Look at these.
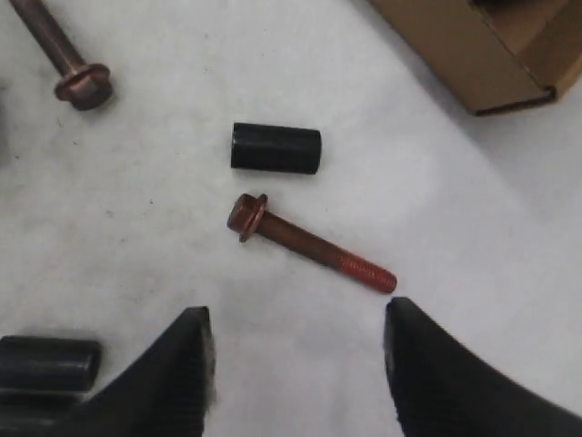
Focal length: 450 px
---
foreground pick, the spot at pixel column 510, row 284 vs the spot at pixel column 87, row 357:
spot at pixel column 87, row 357
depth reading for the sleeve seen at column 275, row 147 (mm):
182
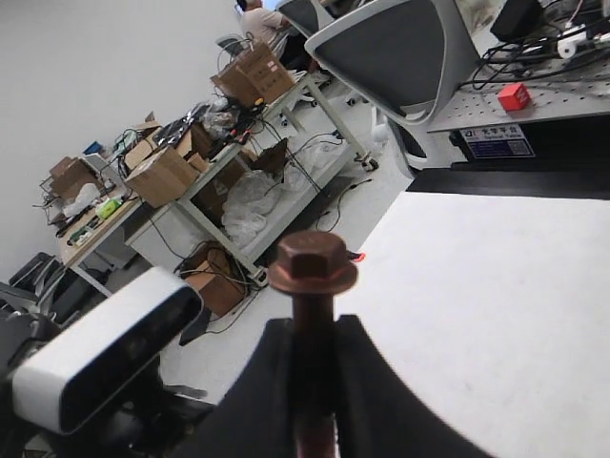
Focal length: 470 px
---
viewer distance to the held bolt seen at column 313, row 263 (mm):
97
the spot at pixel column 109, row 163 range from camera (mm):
3327
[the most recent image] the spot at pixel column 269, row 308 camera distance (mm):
2357
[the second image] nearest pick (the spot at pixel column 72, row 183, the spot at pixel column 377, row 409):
spot at pixel column 377, row 409
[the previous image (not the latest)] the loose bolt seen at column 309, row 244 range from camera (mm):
190
